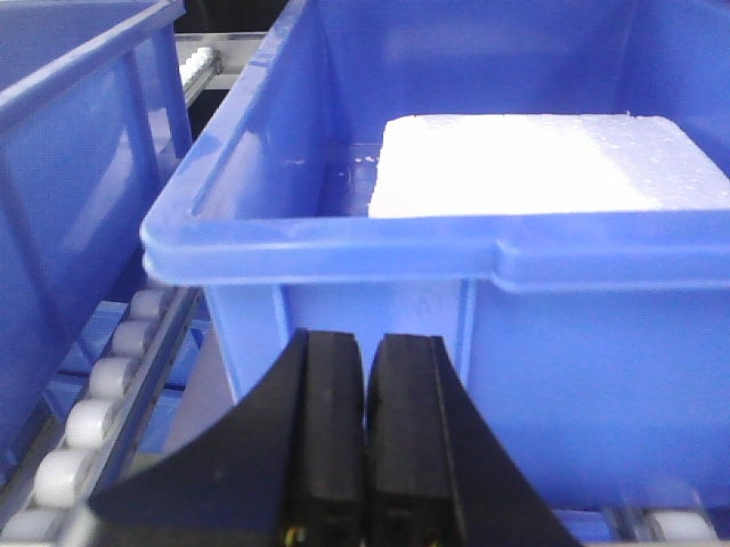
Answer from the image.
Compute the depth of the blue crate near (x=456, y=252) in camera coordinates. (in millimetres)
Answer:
175 mm
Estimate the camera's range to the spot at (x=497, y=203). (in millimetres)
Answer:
377 mm
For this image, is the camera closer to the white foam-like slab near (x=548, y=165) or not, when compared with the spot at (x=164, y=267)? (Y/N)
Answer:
N
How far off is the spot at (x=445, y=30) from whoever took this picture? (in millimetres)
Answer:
570 mm
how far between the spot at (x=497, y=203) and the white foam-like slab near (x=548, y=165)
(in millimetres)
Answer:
72 mm
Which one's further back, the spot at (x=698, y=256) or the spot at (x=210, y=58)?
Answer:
The spot at (x=210, y=58)
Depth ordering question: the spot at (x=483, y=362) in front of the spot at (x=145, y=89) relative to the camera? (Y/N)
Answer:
Y
